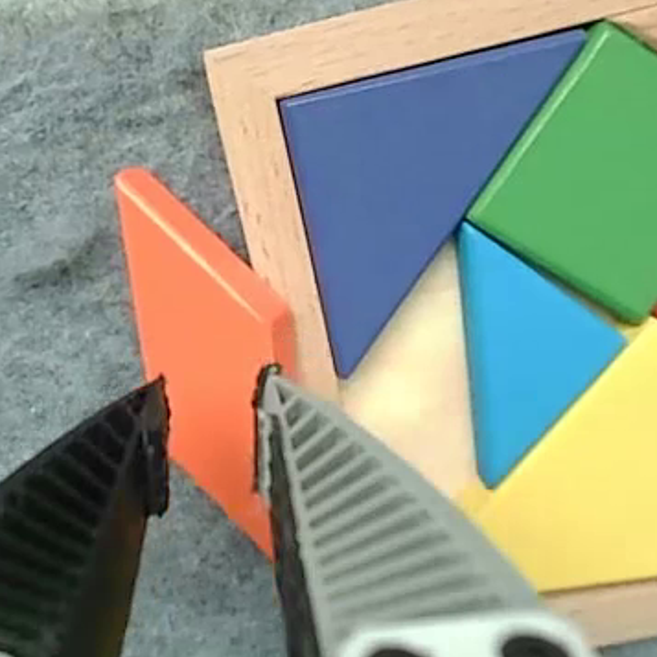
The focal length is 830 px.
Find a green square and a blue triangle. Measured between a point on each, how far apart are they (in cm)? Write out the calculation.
Green square: pixel (632, 162), depth ≈ 12.6 cm
Blue triangle: pixel (394, 149), depth ≈ 12.8 cm
Gap across the image ≈ 3.5 cm
Depth gap = 12.8 - 12.6 = 0.2 cm
Straight-line distance = sqrt(gap across the image^2 + depth gap^2) = sqrt(3.5^2 + 0.2^2) = 3.5 cm
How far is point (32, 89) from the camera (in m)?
0.135
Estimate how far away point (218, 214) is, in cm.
14.0
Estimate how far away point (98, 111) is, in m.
0.136
